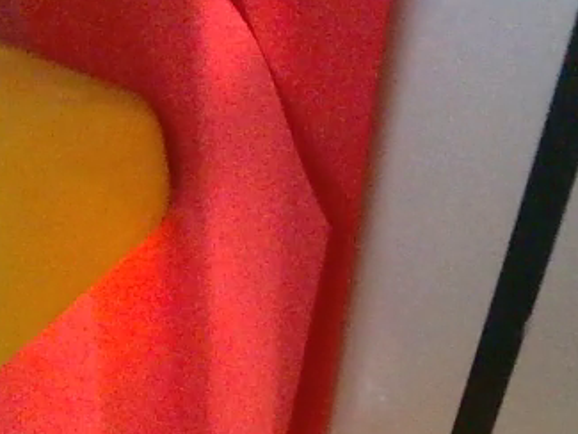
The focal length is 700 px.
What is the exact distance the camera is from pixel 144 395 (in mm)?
103

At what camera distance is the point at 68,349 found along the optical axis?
11.2 cm

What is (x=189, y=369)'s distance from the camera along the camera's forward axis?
0.10 meters

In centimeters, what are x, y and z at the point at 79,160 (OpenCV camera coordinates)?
(-2.4, -0.6, 8.0)

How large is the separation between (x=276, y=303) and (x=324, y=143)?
0.065ft

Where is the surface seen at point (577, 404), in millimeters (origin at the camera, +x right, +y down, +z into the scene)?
(26, 17, 65)

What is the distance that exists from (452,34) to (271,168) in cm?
2.4

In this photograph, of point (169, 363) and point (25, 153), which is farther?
point (169, 363)

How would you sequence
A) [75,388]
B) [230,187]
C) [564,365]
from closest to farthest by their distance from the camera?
1. [564,365]
2. [230,187]
3. [75,388]

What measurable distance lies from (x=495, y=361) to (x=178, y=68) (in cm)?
5.1

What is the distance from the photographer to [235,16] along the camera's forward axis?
0.08 meters

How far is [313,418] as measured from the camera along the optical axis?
8.4 cm

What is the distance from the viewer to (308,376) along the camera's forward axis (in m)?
0.08

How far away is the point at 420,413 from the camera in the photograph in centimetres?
7.5

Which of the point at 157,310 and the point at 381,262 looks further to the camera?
the point at 157,310

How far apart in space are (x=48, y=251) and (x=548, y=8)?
55 millimetres

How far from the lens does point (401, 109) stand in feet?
0.24

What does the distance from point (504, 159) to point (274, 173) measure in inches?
1.02

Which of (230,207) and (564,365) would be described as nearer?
(564,365)

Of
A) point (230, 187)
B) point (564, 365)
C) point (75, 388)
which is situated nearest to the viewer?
point (564, 365)

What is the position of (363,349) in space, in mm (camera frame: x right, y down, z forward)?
(8, 15, 79)

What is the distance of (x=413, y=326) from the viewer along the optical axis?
0.07 metres
